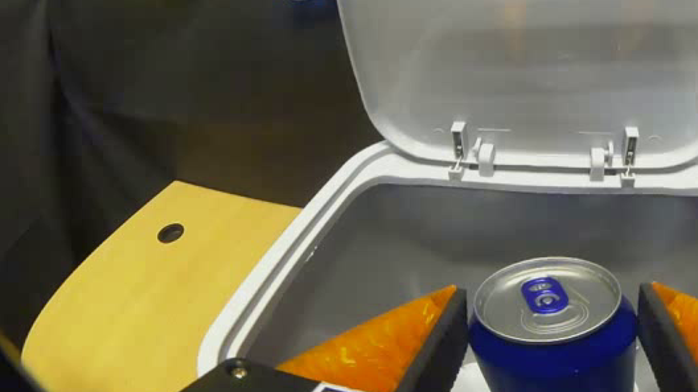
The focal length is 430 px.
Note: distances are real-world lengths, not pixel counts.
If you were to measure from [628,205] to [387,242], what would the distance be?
144 mm

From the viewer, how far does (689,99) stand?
137 mm

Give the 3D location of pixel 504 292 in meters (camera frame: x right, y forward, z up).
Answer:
(0.048, 0.131, -0.037)

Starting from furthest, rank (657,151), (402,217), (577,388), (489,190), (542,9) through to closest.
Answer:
1. (402,217)
2. (489,190)
3. (657,151)
4. (542,9)
5. (577,388)

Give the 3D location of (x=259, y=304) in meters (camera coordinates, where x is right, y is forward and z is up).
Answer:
(-0.040, 0.164, -0.049)

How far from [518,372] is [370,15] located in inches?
6.92

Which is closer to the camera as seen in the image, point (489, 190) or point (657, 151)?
point (657, 151)

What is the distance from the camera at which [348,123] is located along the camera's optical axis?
0.498 metres

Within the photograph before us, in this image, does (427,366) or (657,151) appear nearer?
(427,366)

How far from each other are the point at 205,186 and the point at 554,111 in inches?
27.60

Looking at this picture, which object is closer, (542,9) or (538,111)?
(542,9)

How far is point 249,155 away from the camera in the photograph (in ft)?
2.074

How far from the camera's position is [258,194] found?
2.291 feet

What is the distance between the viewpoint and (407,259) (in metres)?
0.281

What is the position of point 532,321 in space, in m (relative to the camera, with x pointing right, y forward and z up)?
(0.051, 0.117, -0.046)

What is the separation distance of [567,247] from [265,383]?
0.208 metres

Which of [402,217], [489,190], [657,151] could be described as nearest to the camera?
[657,151]

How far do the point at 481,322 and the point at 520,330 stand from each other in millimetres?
13

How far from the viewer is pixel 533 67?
0.166 metres

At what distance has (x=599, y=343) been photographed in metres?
0.105

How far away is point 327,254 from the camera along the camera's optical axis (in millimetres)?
208

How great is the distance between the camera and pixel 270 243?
0.631 metres

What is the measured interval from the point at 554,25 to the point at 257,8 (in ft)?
1.323
